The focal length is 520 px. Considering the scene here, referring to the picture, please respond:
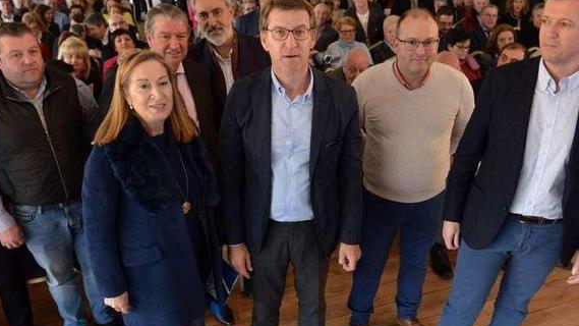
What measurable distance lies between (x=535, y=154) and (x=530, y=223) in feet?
0.88

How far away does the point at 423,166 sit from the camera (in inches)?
87.9

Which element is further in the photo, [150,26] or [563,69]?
[150,26]

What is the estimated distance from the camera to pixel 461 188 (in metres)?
1.91

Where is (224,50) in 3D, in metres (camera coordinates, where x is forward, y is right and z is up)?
(2.71, -0.33, 0.57)

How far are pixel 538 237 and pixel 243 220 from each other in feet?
3.64

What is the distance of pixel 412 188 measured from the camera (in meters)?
2.27

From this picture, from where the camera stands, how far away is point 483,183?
6.02ft

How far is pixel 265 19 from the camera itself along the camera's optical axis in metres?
1.78

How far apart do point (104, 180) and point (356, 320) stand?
150 cm

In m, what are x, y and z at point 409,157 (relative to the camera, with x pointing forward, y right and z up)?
(2.22, 0.52, 0.02)

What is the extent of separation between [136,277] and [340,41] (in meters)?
2.98

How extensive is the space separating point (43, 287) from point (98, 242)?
1.88 metres

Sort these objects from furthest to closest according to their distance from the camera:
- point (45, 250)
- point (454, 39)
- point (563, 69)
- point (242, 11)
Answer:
1. point (242, 11)
2. point (454, 39)
3. point (45, 250)
4. point (563, 69)

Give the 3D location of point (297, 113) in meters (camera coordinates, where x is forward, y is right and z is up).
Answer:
(1.86, 0.03, 0.17)

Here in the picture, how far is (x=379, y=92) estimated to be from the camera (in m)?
2.19

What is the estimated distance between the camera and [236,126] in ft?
6.18

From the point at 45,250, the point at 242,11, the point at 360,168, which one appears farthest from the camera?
the point at 242,11

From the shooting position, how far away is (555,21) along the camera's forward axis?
155 cm

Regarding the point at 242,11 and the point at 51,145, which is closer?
the point at 51,145

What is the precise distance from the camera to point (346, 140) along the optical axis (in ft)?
6.34

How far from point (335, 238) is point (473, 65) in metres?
2.46

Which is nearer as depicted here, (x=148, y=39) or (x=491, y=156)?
(x=491, y=156)
